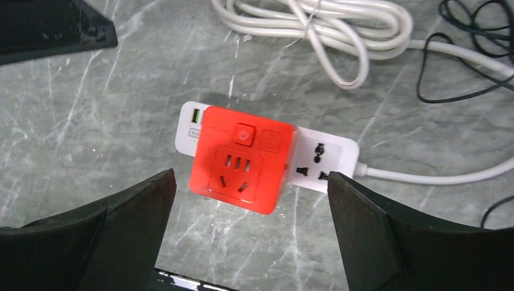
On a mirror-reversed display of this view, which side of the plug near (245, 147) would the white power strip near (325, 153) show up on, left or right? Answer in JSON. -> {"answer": "left"}
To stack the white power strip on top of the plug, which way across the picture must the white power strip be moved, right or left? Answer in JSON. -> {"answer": "left"}
